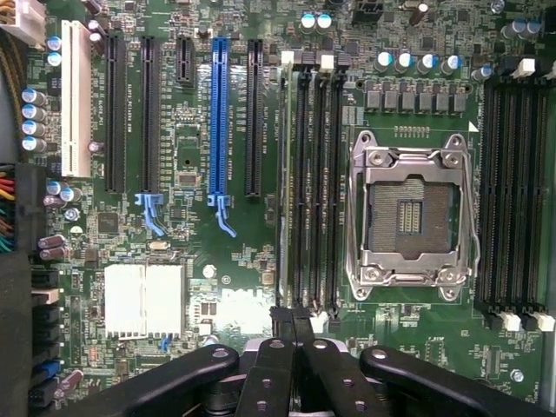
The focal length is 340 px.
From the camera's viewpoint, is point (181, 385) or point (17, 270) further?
point (17, 270)

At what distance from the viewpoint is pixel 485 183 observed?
0.208m

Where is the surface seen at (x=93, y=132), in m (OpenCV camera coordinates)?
(-0.110, -0.048, 0.203)

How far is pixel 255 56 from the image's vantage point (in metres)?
0.197

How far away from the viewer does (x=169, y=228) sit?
0.679 ft

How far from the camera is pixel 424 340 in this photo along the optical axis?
0.214 metres

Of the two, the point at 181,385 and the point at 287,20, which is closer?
the point at 181,385

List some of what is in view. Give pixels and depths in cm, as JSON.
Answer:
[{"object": "ram", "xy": [283, 182], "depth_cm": 20.5}, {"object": "memory bank", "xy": [314, 182], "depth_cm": 20.6}]

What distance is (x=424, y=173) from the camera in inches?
7.94

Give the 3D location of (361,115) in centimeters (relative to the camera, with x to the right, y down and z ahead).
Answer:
(5.1, -5.9, 20.7)

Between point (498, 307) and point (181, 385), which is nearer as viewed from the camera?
point (181, 385)

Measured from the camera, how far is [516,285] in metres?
0.210

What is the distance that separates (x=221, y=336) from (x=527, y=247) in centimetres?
19.8

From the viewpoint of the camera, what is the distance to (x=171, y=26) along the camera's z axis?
7.95 inches

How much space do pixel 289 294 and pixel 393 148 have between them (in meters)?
0.107

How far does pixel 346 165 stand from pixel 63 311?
0.637 feet

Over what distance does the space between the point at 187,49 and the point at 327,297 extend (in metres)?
0.167

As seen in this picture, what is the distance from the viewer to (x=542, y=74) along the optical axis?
19.5cm
